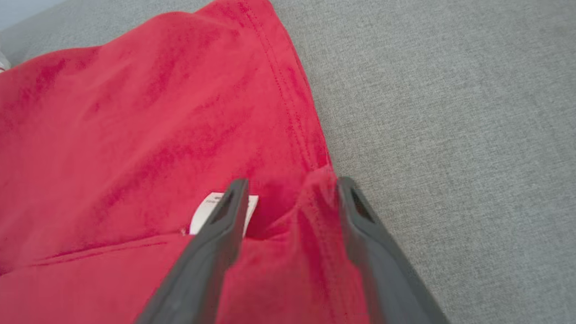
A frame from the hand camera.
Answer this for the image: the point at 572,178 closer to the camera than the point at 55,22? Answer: yes
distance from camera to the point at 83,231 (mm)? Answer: approximately 163mm
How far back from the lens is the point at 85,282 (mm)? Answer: approximately 151mm
